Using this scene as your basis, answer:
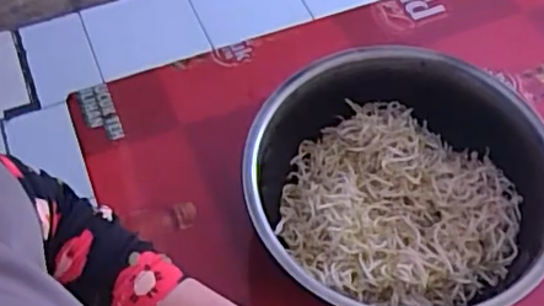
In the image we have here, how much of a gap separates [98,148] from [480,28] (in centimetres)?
50.1

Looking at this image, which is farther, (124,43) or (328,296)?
(124,43)

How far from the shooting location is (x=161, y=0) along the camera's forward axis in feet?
6.479

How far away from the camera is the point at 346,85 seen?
2.434 ft

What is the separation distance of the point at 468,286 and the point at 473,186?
0.109 metres

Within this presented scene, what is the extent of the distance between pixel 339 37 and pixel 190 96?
0.207 m

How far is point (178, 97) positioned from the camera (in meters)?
0.839

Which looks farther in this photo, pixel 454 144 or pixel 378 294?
pixel 454 144

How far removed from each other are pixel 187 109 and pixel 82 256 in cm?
44.5

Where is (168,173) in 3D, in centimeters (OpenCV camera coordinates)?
(-11.7, 2.3, 78.6)

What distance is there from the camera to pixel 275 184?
747 millimetres

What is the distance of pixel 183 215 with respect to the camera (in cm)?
73.3

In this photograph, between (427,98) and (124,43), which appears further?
(124,43)

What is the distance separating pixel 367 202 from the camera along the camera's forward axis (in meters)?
0.691

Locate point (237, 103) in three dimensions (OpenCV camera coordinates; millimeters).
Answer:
(-42, -61, 850)

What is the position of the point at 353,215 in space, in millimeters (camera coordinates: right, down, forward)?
(79, 61, 676)

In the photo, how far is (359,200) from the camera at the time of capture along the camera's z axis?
68.9 centimetres

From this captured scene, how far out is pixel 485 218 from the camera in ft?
2.241

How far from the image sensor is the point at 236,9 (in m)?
2.003

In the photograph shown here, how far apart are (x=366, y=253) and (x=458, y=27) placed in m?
0.377

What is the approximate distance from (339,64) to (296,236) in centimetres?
18.6

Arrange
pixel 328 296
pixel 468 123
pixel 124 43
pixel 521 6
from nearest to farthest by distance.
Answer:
pixel 328 296 → pixel 468 123 → pixel 521 6 → pixel 124 43

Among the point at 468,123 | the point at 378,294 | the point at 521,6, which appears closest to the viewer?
the point at 378,294
